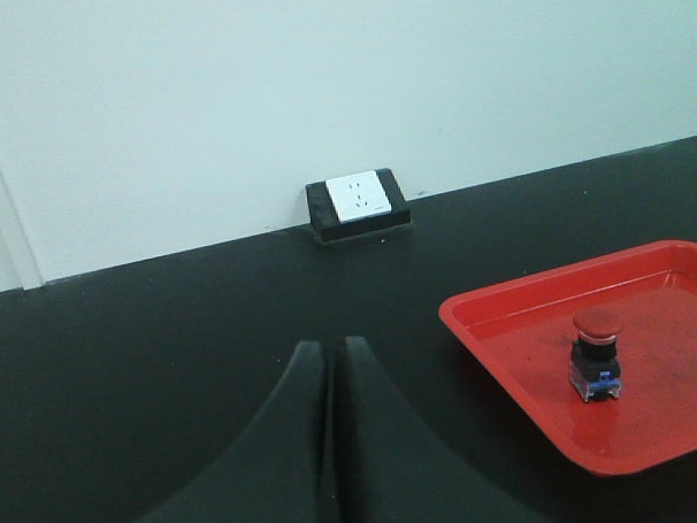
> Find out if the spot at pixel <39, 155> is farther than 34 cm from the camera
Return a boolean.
true
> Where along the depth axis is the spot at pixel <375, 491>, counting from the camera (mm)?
69 mm
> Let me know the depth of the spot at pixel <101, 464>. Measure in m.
0.511 m
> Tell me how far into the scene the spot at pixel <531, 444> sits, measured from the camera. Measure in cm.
47.5 cm
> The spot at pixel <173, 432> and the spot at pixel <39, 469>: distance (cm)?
11.9 cm
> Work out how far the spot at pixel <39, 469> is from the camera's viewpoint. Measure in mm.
515 mm
